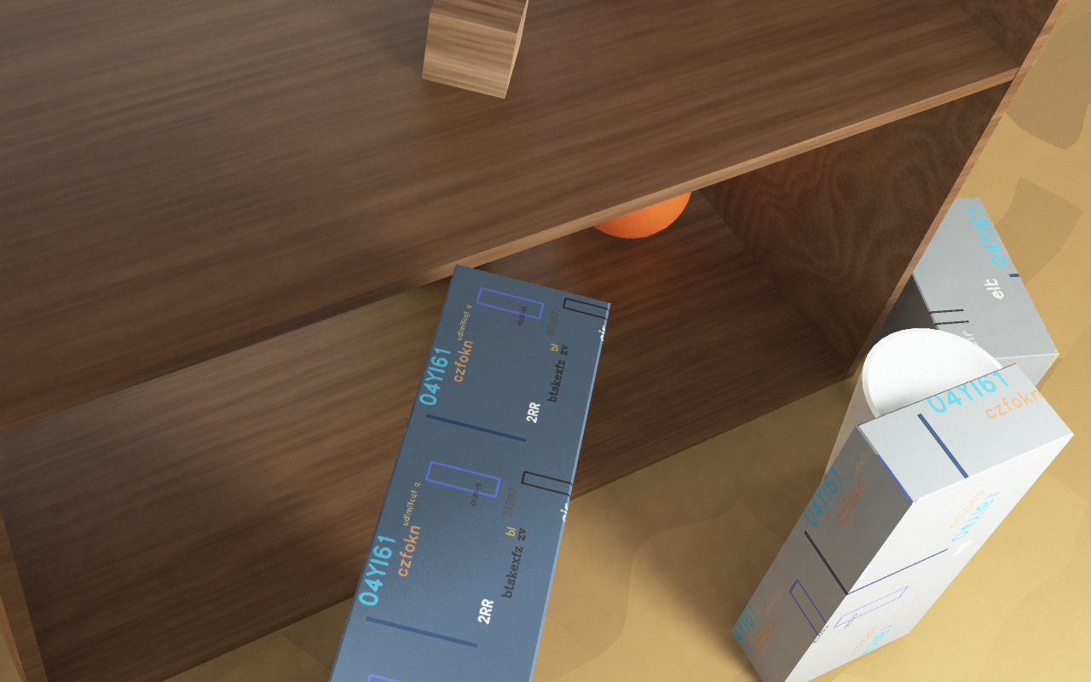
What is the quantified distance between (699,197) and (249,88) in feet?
1.336

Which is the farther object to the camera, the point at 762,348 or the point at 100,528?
the point at 762,348

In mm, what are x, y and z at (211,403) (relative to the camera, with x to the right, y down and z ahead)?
(-177, 33, 755)

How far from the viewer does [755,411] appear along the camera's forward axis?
0.811 m

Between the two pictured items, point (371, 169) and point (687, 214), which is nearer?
point (371, 169)

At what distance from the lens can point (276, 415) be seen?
2.485 feet

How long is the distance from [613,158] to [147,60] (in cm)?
18.9

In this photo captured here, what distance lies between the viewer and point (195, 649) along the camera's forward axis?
2.205 feet

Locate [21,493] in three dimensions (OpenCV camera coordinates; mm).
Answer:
(-260, 76, 706)

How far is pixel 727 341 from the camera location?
33.04 inches

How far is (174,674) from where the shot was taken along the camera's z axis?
2.196 ft

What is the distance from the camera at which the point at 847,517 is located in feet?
1.990

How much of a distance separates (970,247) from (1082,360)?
0.126 metres

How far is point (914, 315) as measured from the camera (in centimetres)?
80.6

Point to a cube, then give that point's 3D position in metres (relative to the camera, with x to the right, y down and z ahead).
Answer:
[474,43], at (-0.028, -0.118, 0.562)

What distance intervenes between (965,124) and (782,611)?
252mm

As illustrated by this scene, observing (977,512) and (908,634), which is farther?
(908,634)

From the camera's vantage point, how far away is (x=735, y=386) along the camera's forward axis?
82.0 cm
